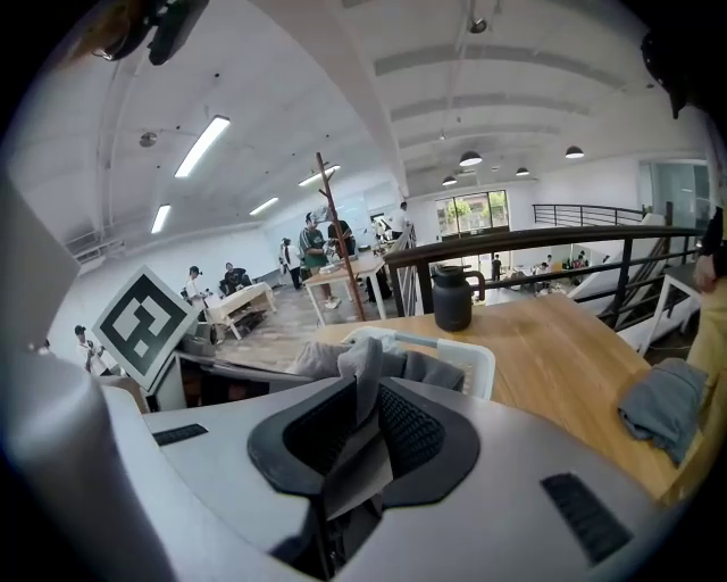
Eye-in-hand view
Compute the depth of the black jug at (x=453, y=298) in camera coordinates. I need it in centimetres. Leave out the unit.
50.4
Compute the depth of the basket at (x=477, y=354) in camera coordinates. I need it in centimetres. Leave out the unit.
20.4
Compute the depth of the point at (x=259, y=341) in camera coordinates. I need it in centimetres. Leave out the unit.
249.1
Compute the depth of the point at (x=226, y=174) in camera coordinates. I need it in centimetres. Leave out the unit.
282.4
Compute the depth of the point at (x=504, y=239) in camera coordinates. I need it in centimetres. Leave out the unit.
60.9
Compute the depth of the point at (x=397, y=283) in camera coordinates. I need it in centimetres. Leave out the unit.
83.9
Check which of the point at (x=517, y=310) and the point at (x=361, y=272) is farther from the camera.
point at (x=361, y=272)
